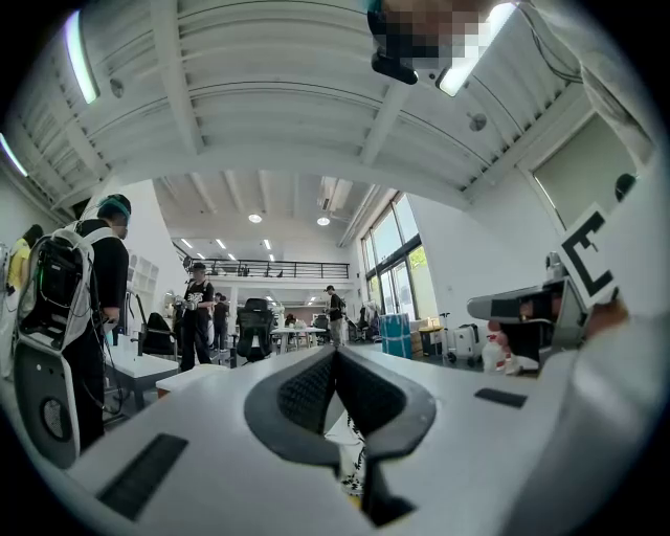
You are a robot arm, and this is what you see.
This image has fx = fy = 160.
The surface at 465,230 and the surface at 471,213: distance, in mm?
Around 327 mm.
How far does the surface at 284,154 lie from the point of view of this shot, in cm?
Around 142.2 cm.
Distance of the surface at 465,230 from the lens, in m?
Around 2.267 m.
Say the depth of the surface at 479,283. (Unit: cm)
Around 202.3 cm.
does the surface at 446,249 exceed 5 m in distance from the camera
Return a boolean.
False
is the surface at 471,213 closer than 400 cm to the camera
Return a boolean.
True
